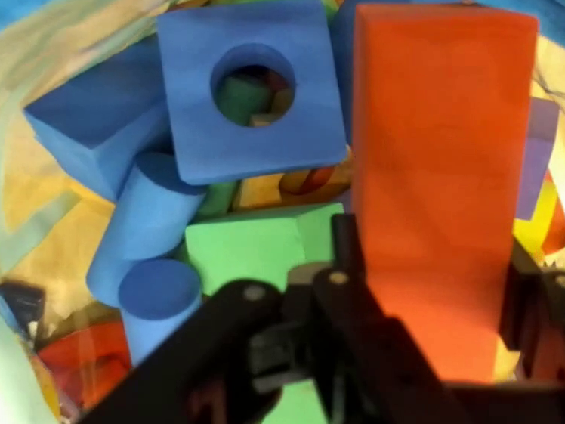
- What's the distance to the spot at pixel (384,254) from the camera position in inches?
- Somewhere near 5.6 inches.
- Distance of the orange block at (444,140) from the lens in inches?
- The depth is 5.1 inches.
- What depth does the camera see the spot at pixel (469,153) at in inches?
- It's roughly 5.1 inches from the lens.
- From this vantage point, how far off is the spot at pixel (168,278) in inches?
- Around 11.6 inches.
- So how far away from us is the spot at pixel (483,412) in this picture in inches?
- Its depth is about 3.5 inches.
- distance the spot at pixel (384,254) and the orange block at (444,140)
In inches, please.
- The distance is about 1.3 inches.
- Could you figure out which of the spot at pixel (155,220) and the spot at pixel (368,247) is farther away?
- That would be the spot at pixel (155,220).
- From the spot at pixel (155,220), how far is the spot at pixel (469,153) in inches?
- Close to 7.6 inches.
